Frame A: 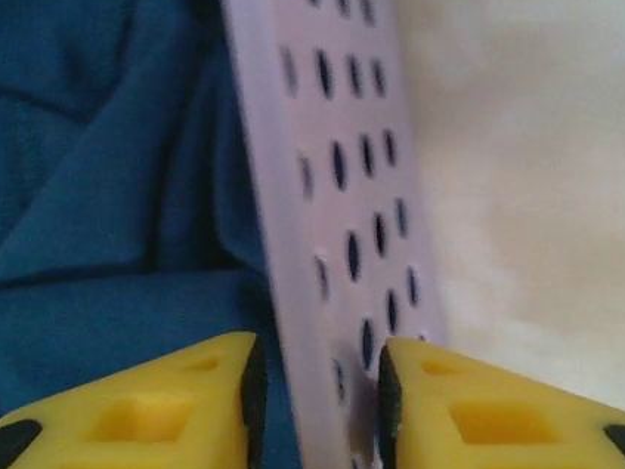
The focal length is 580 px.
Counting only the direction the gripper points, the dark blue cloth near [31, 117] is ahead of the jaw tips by 3.0 inches.
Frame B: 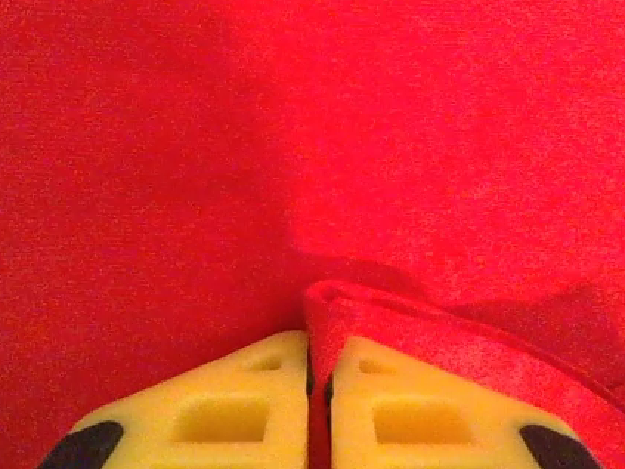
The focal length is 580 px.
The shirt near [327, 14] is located 2.2 inches from the end effector's fingertips.
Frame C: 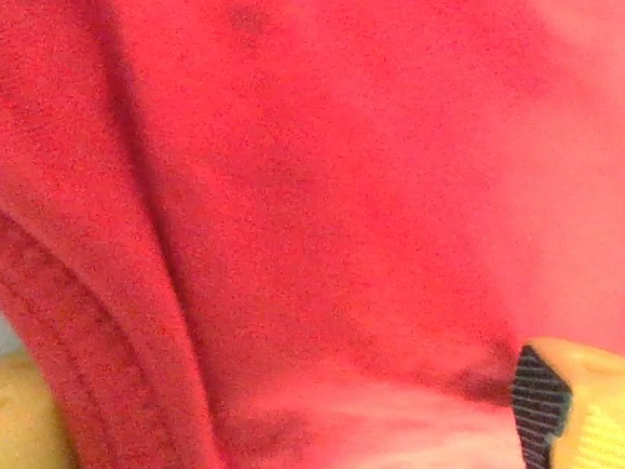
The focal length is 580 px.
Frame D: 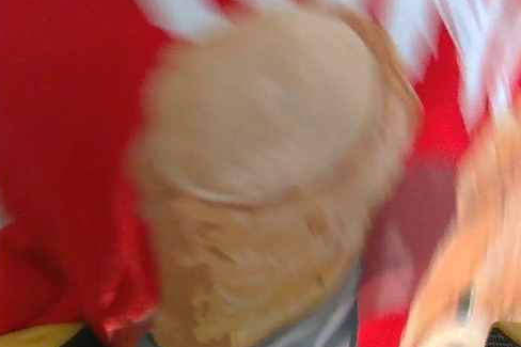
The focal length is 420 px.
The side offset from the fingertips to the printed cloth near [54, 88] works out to 1.7 inches left.
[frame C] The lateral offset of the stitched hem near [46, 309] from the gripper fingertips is 1.4 inches left.
